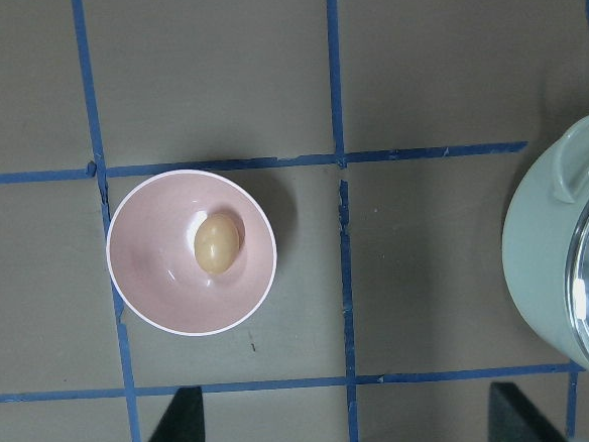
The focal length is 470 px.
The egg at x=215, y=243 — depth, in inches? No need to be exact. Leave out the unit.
17
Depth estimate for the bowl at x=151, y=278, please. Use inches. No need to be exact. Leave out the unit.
18
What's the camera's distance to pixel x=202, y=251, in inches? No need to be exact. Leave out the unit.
17
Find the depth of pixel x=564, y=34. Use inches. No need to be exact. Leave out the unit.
17
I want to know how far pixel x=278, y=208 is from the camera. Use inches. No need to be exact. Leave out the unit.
19
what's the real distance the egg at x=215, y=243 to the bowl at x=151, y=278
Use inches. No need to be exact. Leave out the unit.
3
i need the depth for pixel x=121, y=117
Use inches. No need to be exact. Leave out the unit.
18
